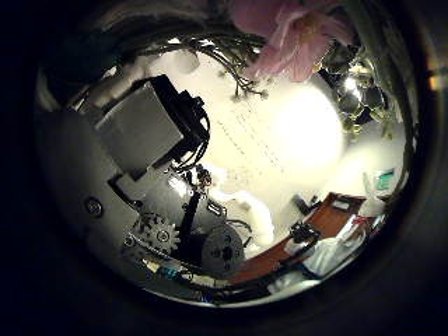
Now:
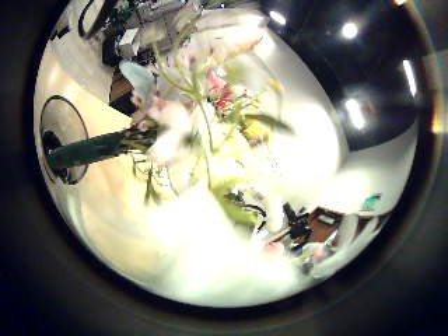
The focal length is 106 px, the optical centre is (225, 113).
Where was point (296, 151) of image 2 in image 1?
[294, 140]
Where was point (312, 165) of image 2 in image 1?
[316, 152]
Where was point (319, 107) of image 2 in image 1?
[312, 87]
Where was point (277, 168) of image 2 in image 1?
[277, 162]
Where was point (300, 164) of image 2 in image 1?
[301, 153]
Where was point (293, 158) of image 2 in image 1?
[292, 149]
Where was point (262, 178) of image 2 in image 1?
[262, 176]
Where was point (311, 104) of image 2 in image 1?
[302, 86]
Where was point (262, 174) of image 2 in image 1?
[261, 171]
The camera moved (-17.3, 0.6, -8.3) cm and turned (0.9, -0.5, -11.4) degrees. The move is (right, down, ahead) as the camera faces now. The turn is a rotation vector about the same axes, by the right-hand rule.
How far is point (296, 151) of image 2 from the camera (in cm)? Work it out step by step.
In image 1: (294, 140)
Lens distortion: too large to triangulate
Depth ≈ 127.7 cm
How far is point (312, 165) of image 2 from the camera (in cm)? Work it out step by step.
In image 1: (316, 152)
Lens distortion: too large to triangulate
Depth ≈ 119.9 cm
